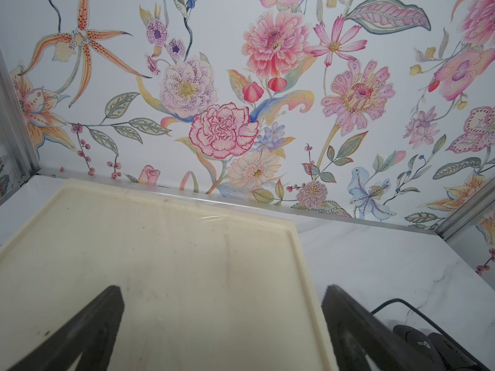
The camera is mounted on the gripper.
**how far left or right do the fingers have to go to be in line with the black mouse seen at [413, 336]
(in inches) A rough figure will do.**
right by 12

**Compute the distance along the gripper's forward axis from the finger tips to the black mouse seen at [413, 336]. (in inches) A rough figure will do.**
5

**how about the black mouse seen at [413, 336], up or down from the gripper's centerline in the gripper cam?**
down

